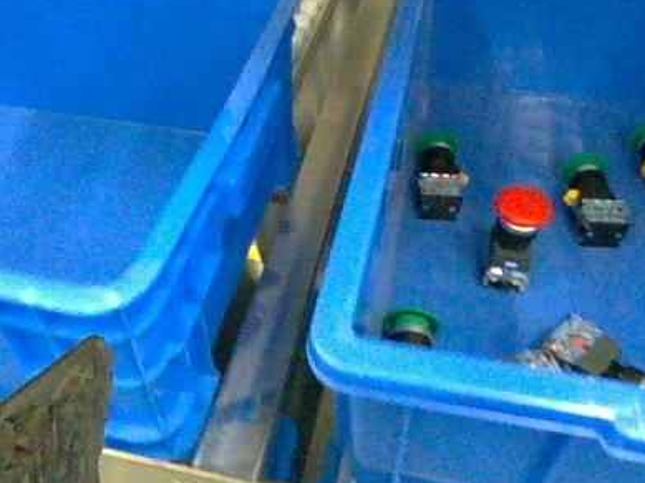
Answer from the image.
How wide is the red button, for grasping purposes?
around 4.2 centimetres

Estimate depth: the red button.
around 48.4 centimetres

